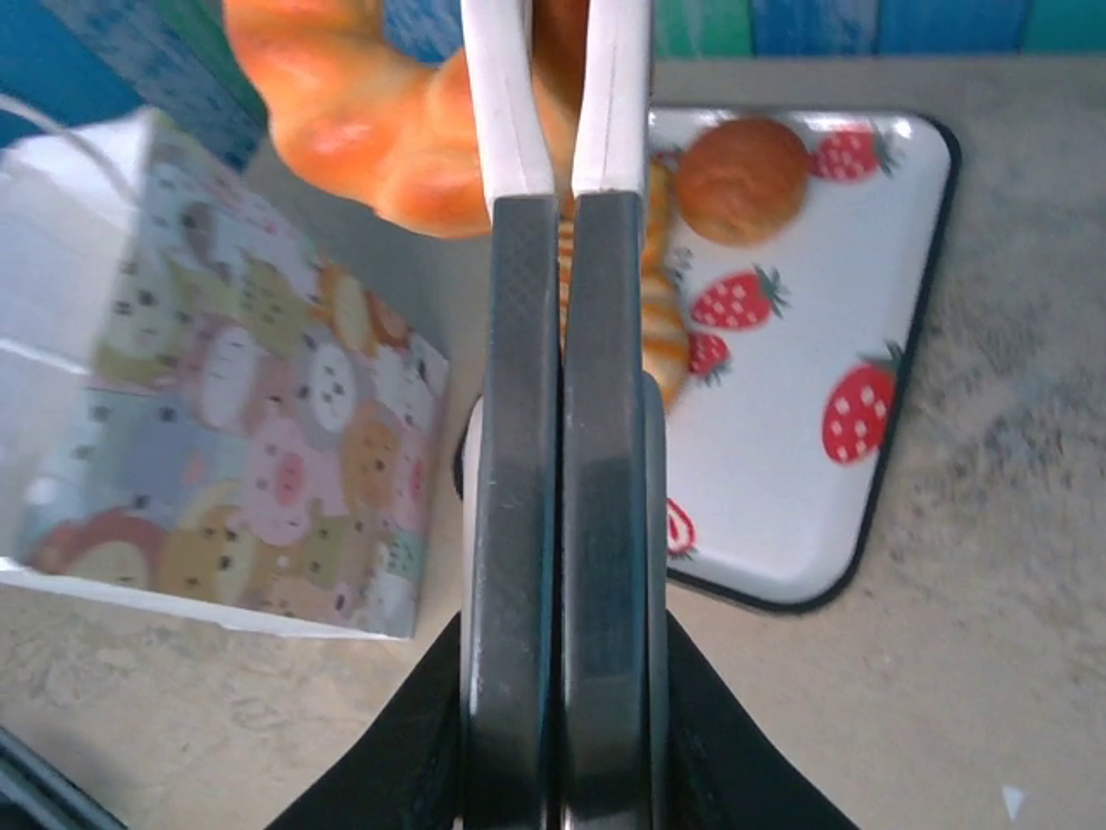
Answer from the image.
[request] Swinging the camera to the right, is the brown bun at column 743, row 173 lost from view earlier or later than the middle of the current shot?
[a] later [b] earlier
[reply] a
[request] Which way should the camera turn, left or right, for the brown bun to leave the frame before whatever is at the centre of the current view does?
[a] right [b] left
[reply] b
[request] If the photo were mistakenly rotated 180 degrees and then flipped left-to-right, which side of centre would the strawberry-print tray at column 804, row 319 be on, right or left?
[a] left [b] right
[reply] b
